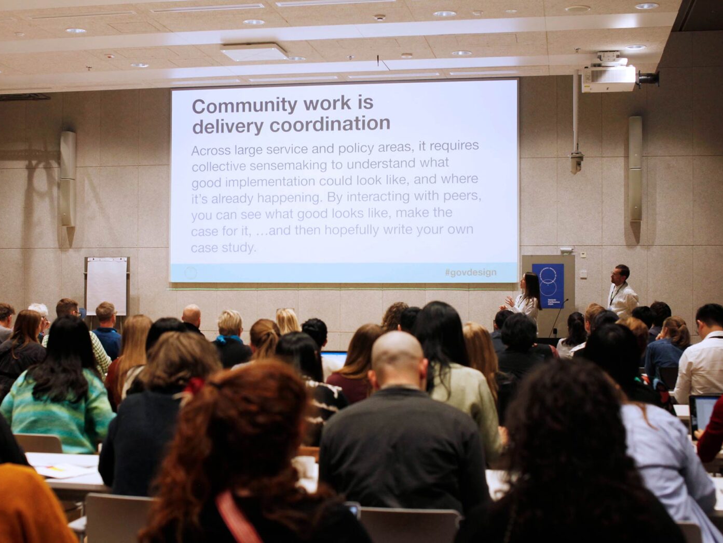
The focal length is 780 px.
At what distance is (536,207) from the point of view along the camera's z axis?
10323 millimetres

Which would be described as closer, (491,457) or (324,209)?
(491,457)

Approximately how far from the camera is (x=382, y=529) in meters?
2.34

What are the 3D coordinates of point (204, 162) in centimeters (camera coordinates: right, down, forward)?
(-221, -154, 1091)

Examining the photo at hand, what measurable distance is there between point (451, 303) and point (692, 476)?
7.95 meters

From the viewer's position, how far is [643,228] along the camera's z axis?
33.5 ft

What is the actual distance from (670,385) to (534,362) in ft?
5.45

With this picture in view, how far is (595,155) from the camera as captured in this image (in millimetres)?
10332

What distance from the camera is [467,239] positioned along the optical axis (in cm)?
1020

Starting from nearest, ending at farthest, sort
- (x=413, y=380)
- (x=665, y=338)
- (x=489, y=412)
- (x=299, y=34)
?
(x=413, y=380) → (x=489, y=412) → (x=665, y=338) → (x=299, y=34)

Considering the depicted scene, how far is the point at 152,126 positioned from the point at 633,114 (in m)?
6.73

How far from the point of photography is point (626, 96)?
404 inches

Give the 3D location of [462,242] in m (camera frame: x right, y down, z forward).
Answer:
(1.33, -0.38, 10.21)

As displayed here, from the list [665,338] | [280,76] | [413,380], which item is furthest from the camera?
[280,76]

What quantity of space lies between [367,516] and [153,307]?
940 centimetres

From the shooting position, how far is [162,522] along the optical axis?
1.41m

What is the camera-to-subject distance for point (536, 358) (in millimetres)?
4891

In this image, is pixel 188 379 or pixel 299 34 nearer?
pixel 188 379

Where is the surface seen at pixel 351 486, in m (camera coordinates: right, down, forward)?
(-0.03, 0.69, 2.48)

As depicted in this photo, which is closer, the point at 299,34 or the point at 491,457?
the point at 491,457

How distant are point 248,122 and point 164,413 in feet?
28.1

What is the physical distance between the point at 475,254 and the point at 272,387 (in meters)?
8.97

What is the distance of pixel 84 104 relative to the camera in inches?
458
